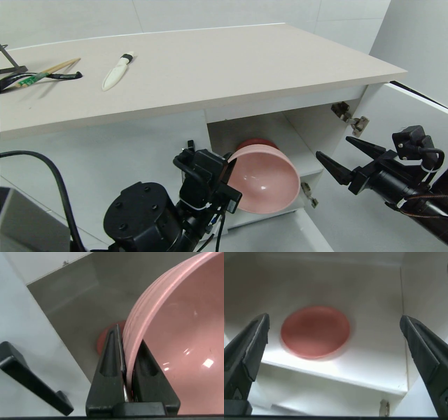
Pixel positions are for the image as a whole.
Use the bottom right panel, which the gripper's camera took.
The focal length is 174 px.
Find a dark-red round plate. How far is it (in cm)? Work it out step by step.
Position in the image: (314, 331)
Opposite edges: (280, 332), (349, 332)
Size in the image = 349 - 280 = 69 px
Actual size ~ 17.3 cm
Depth = focal length * actual size / size in the image = 174 * 17.3 / 69 = 43.6 cm
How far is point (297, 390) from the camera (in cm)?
63.0
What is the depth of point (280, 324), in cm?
48.5
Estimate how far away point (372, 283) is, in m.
0.60
